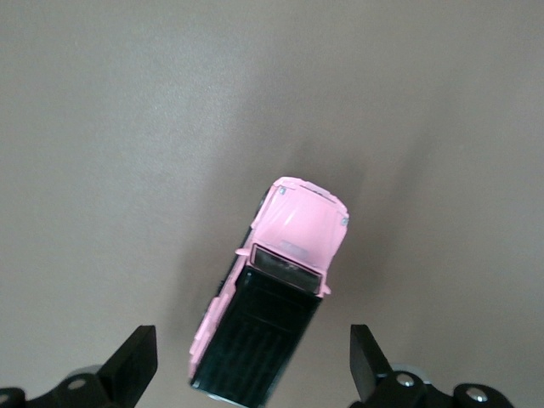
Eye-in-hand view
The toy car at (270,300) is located 18mm from the end effector's fingertips.
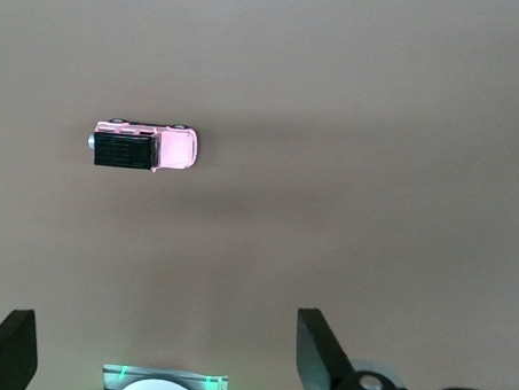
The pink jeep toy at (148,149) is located 371mm from the end effector's fingertips.
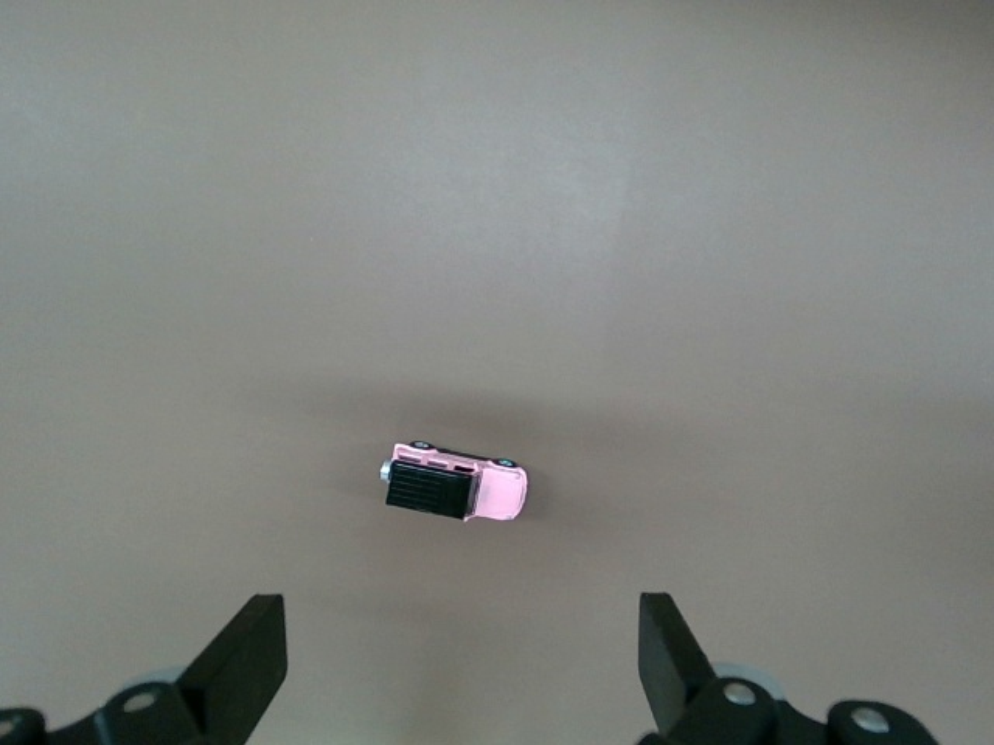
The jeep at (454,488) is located 362mm from the end effector's fingertips.
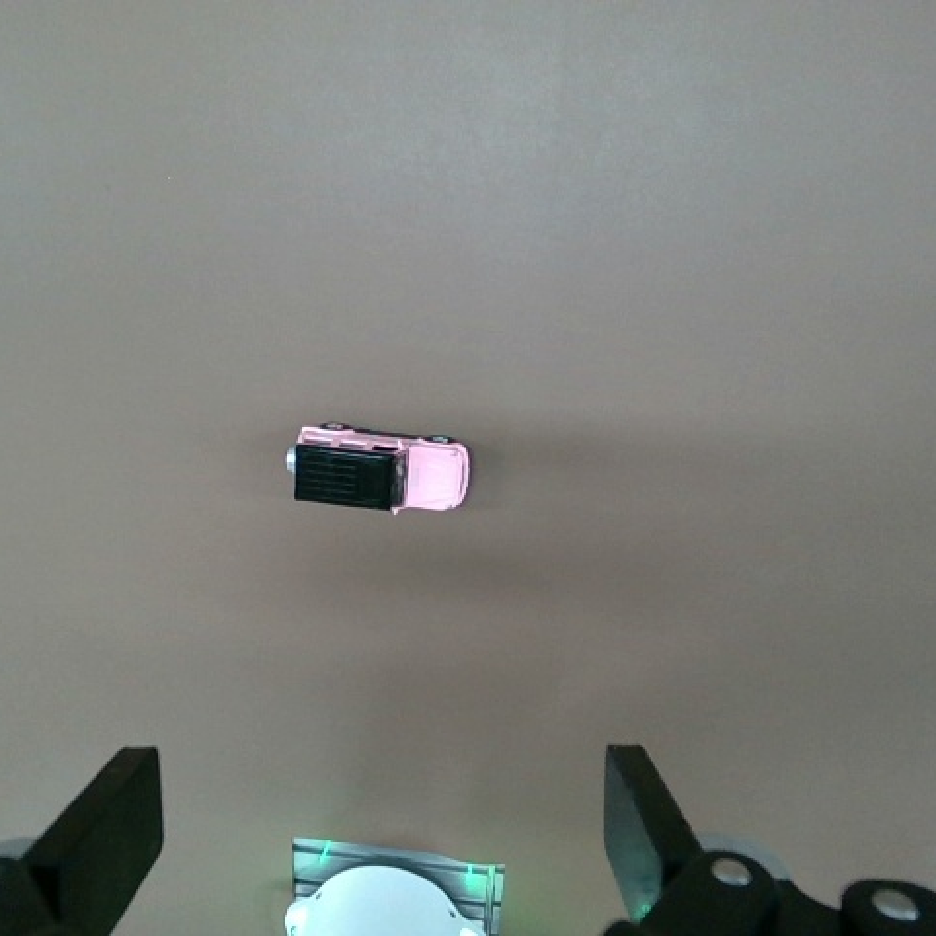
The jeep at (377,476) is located 373mm from the end effector's fingertips.
